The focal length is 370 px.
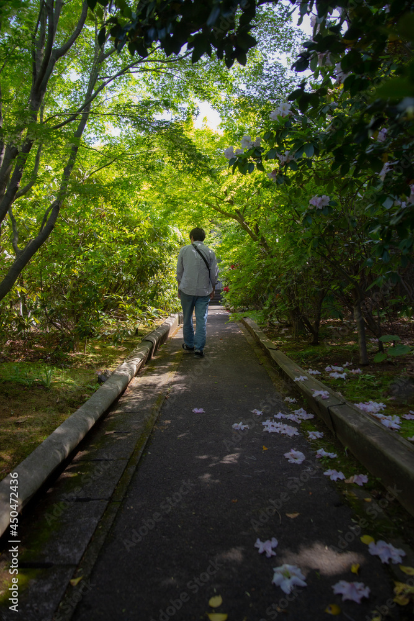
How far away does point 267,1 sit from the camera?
6.81ft

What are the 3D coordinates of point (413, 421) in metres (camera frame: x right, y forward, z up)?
(1.68, 3.02, -0.90)

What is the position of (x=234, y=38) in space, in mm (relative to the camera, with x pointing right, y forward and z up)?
(153, 2072, 1518)

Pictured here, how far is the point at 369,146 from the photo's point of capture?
200 centimetres

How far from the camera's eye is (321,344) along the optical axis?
6.24 metres

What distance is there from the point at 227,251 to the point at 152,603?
8.67m

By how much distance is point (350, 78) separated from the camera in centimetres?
213

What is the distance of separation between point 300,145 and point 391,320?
303cm

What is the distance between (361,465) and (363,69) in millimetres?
2390

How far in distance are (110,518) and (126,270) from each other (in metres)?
5.71

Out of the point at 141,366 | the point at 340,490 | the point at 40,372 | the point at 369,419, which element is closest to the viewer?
the point at 340,490

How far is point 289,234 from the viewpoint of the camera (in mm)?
4625

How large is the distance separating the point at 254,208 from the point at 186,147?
9.44 feet

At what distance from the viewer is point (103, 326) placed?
6.28 m

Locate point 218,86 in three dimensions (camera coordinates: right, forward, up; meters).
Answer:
(0.18, 6.04, 3.66)

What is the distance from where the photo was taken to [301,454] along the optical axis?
273 centimetres

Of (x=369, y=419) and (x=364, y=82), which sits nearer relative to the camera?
(x=364, y=82)

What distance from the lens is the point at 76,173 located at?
607 centimetres

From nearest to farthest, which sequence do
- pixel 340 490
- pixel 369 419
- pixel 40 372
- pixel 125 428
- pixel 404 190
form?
pixel 404 190
pixel 340 490
pixel 369 419
pixel 125 428
pixel 40 372

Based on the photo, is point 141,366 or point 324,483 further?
point 141,366

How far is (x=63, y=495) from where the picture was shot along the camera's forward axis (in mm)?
2281

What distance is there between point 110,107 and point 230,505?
16.6 feet
